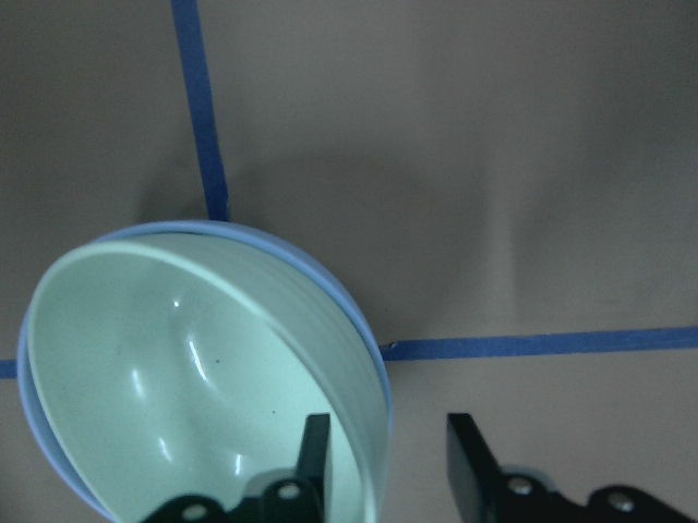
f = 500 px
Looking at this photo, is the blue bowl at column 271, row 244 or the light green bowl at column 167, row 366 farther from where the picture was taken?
the light green bowl
